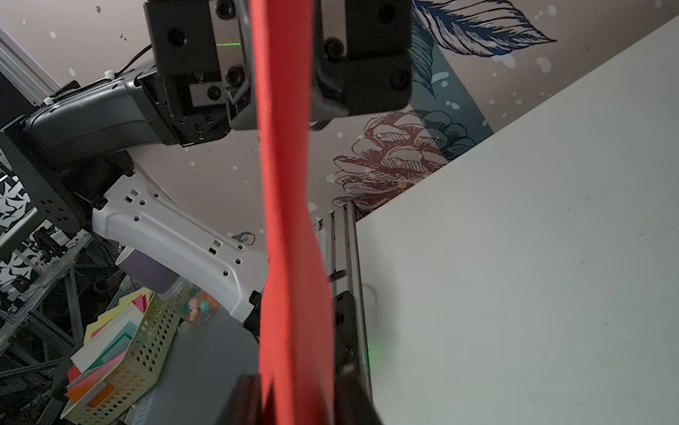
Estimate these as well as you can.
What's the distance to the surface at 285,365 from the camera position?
roughly 7.5cm
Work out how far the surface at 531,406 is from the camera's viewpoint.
roughly 37.1cm
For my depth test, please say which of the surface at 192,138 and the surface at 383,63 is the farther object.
the surface at 192,138
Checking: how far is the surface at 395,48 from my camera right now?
roughly 15.6cm
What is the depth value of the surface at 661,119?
roughly 47.7cm
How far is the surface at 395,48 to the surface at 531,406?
roughly 32.6cm
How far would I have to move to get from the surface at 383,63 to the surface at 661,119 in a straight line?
roughly 46.6cm
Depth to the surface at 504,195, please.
roughly 54.7cm
